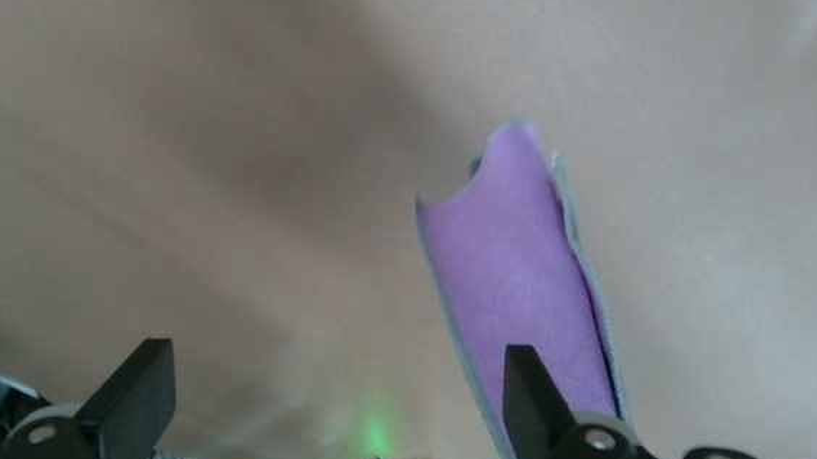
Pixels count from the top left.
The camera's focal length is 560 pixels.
the purple towel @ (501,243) distance along gripper axis:
11 cm.
the purple towel sideways distance from gripper:
7 cm to the right.
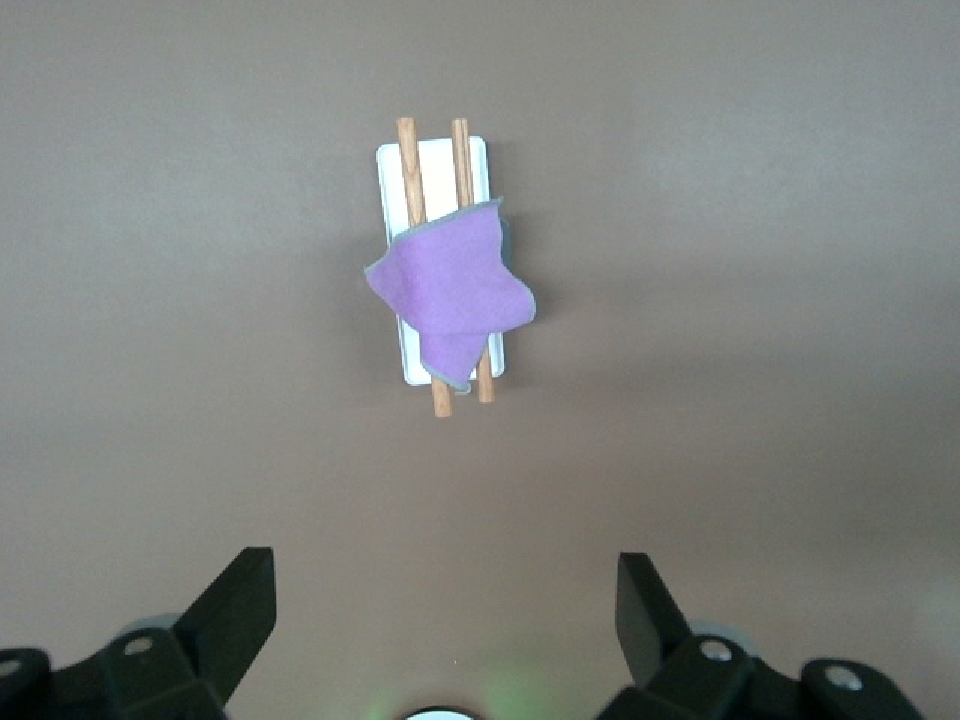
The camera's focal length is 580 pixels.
the purple towel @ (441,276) distance along gripper axis:
31 cm.
